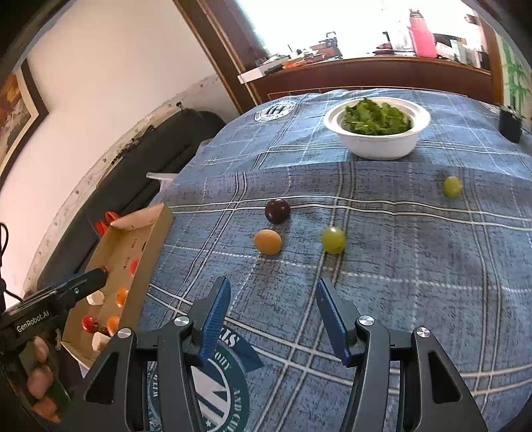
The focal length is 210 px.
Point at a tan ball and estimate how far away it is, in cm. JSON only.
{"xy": [266, 240], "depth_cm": 19.9}
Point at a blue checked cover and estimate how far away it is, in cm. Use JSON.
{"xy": [435, 261], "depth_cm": 12.9}
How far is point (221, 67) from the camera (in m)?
1.036
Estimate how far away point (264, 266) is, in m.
0.203
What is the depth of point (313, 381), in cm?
11.5
